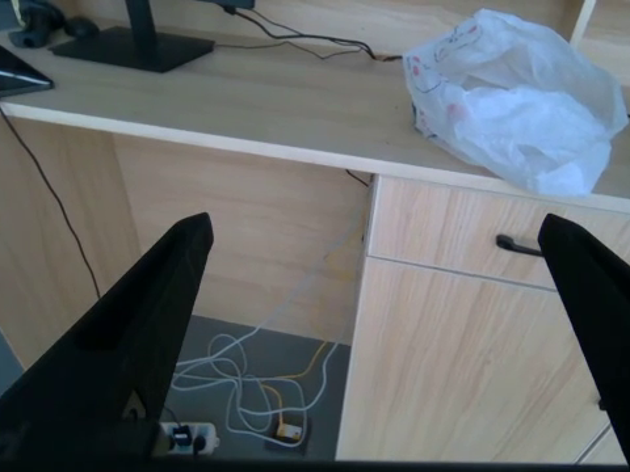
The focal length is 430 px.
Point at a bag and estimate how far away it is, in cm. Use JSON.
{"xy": [520, 97], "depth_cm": 44.3}
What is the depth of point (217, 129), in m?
0.539
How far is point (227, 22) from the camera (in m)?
0.895
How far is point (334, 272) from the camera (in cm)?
123.6
